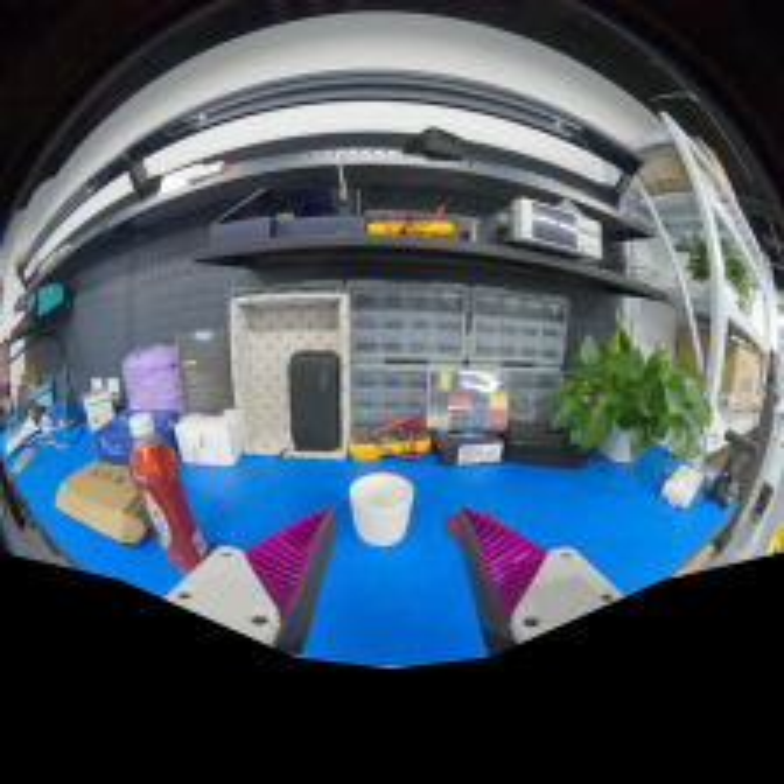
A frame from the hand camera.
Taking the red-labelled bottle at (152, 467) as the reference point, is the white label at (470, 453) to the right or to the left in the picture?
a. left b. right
b
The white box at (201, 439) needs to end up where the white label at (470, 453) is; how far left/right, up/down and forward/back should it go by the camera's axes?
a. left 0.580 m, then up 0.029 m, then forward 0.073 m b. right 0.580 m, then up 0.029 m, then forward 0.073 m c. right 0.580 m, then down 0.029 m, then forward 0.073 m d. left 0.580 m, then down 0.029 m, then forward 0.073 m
c
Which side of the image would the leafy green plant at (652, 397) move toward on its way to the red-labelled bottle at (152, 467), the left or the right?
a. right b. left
b
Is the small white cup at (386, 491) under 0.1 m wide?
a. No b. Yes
b
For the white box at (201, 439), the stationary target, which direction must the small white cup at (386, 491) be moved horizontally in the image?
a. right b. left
b
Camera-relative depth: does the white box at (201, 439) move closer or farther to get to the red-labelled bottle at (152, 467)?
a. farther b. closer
b
